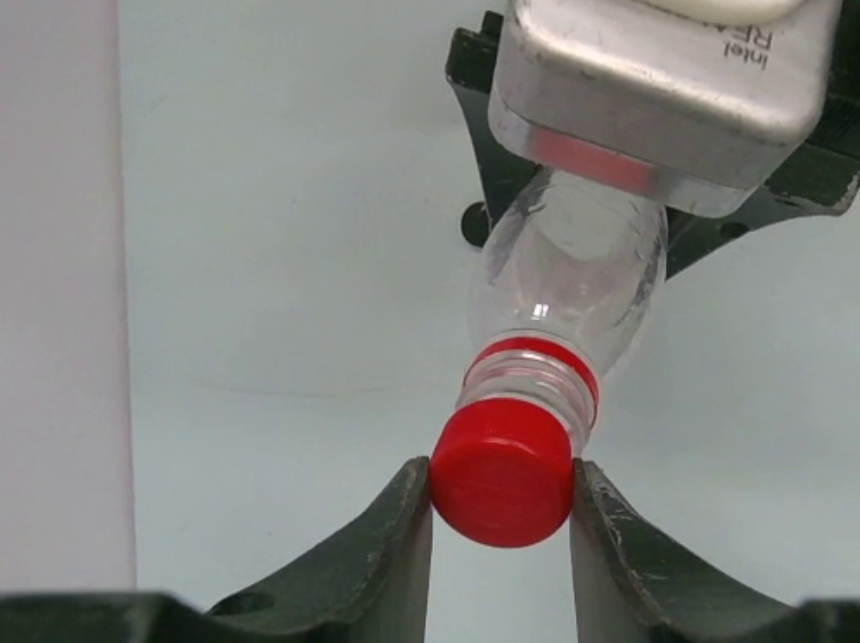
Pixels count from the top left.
**Question:** Sweeping a ruler's edge top-to-bottom across the picture, which object does it meet first, the small round red plastic cap at (500, 462) or the bottle at (570, 275)?
**Answer:** the bottle

**Question:** If you covered the half of the photo that doesn't show the bottle at (570, 275), which half would stay visible, right or left?
**Answer:** right

